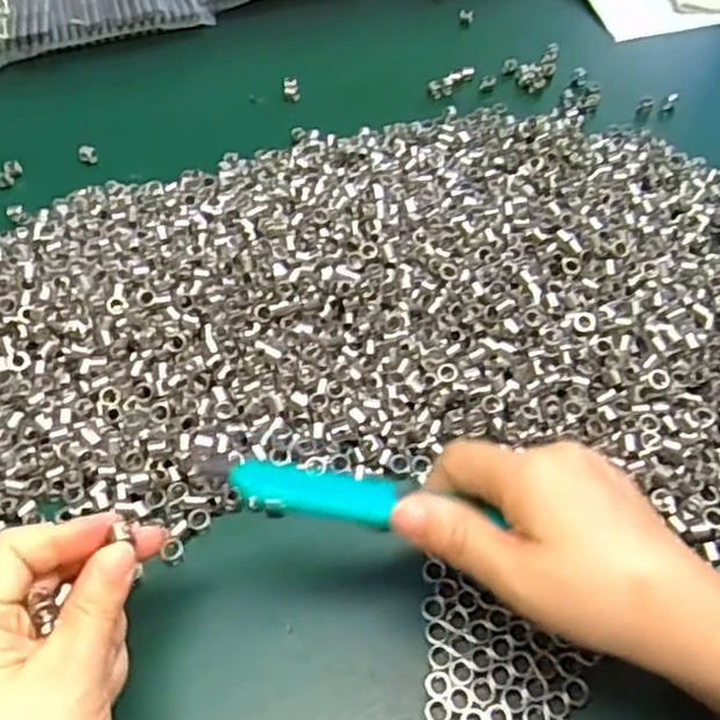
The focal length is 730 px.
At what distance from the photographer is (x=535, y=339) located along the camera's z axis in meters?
0.393

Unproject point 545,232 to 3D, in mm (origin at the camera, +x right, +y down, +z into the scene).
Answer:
(112, -77, 433)

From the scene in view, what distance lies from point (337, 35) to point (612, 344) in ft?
1.264

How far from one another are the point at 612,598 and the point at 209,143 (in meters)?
0.423

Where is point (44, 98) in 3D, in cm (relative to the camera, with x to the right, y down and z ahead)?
(-24.8, -20.7, 57.2)

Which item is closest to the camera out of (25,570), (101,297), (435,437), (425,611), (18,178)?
(25,570)

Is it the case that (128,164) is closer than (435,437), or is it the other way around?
(435,437)

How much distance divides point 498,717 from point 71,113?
50.5 cm

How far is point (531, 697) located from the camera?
11.99 inches

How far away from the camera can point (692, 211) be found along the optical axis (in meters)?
0.461

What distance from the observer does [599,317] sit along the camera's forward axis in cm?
39.7

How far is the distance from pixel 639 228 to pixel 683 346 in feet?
0.281

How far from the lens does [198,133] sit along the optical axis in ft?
1.773

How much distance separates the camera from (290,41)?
0.607m

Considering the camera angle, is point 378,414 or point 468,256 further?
point 468,256

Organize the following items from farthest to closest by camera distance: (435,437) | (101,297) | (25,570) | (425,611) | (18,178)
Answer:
(18,178), (101,297), (435,437), (425,611), (25,570)

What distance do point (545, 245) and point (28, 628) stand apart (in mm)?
324

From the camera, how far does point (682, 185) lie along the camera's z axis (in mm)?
468

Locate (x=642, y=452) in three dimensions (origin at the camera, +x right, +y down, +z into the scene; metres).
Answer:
(0.139, 0.045, 0.359)

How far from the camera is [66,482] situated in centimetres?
36.8

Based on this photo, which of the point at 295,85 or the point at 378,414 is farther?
the point at 295,85

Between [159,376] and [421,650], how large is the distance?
0.193 metres

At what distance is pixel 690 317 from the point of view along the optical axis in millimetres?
397
